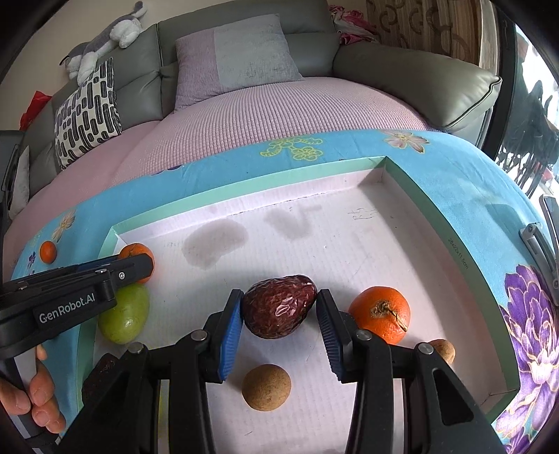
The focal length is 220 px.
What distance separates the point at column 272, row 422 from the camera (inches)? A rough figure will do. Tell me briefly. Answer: Looks like 3 inches.
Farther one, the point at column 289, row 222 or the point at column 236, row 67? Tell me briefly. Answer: The point at column 236, row 67.
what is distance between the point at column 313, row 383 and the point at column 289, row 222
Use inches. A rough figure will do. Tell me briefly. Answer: roughly 5 inches
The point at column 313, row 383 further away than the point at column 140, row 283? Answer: no
